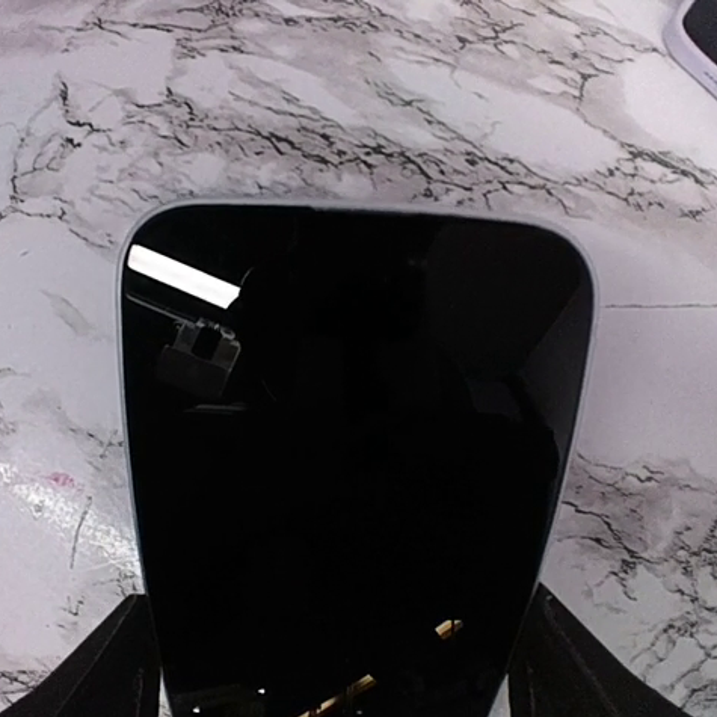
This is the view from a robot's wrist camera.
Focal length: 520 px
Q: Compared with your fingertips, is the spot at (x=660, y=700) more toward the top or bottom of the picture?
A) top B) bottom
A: B) bottom
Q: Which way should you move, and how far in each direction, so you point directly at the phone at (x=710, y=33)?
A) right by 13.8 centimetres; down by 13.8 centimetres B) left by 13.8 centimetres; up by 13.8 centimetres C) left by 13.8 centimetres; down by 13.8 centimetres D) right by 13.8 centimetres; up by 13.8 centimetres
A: D) right by 13.8 centimetres; up by 13.8 centimetres
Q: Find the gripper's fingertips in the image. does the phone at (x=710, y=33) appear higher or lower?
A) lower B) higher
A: B) higher
